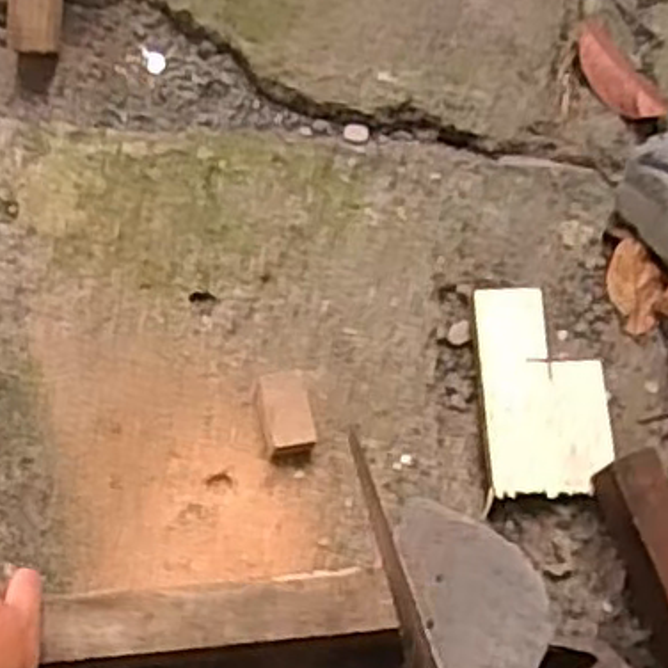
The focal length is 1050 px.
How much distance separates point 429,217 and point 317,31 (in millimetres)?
210

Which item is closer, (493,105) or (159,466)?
(159,466)

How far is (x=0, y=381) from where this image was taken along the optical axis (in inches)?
32.88

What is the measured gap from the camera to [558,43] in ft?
3.455

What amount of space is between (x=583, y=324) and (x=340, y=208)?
22.8 cm

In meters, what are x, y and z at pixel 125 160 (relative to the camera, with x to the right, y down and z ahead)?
(-0.183, -0.149, 0.935)

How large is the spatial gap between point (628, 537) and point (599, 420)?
96 mm

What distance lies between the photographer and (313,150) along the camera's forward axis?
3.216 feet

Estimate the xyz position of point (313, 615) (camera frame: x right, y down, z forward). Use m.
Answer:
(-0.012, 0.168, 0.619)

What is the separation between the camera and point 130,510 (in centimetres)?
81.2

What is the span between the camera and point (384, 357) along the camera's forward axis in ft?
2.953

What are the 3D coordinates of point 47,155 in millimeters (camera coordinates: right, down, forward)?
(-250, -154, 925)

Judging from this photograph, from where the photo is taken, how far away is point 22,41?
3.105ft

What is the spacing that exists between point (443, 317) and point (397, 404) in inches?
3.65

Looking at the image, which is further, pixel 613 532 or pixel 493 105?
pixel 493 105

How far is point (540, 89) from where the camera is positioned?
3.375 ft

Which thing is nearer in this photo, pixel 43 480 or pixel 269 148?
pixel 43 480

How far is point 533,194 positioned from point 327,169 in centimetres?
18.3

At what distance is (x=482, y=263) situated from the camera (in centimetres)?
94.9

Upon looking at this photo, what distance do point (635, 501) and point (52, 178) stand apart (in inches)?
21.47

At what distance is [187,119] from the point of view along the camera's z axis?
996mm
